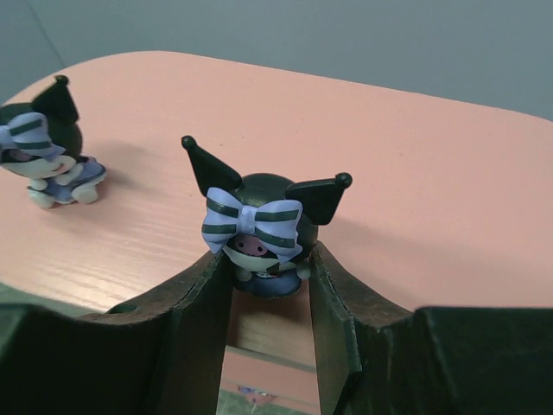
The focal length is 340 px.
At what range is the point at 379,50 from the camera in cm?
38.4

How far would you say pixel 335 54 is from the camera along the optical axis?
16.12 inches

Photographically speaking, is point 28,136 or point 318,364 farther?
point 28,136

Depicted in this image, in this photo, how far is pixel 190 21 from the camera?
45.3 cm

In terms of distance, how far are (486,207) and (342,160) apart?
3.10 inches

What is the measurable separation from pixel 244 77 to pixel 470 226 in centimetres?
16.0

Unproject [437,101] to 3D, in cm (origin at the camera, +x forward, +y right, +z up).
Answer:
(21.5, 9.9, 6.6)

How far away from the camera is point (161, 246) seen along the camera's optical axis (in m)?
0.158

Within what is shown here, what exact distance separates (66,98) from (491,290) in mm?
202

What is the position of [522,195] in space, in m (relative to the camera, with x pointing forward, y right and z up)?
(0.180, 0.128, 0.005)

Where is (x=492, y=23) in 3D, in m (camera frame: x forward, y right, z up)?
(0.321, 0.201, 0.174)

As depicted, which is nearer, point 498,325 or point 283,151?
point 498,325

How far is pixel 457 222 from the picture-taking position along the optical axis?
0.170m

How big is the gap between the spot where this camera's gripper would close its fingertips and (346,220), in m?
0.043

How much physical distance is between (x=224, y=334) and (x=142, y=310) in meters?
0.054

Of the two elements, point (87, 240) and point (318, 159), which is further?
point (318, 159)

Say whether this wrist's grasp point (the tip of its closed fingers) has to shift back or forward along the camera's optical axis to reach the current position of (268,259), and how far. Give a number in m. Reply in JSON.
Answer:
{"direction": "back", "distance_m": 0.039}

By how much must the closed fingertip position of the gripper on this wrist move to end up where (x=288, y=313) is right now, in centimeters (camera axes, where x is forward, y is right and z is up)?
(-0.5, 0.7, -2.7)

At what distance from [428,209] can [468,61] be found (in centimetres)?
26.9

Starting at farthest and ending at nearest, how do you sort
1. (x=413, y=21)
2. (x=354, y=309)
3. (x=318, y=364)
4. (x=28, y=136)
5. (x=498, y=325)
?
(x=413, y=21), (x=28, y=136), (x=318, y=364), (x=354, y=309), (x=498, y=325)

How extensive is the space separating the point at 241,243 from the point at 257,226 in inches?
0.49

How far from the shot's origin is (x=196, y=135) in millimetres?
194

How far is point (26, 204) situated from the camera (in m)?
0.167

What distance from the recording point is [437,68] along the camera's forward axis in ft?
1.230

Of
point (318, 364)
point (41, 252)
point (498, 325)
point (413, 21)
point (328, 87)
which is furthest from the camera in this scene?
point (413, 21)

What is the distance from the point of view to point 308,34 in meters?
0.403

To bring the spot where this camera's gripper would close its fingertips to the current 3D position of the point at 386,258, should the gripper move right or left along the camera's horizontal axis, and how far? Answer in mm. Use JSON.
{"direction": "right", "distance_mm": 54}
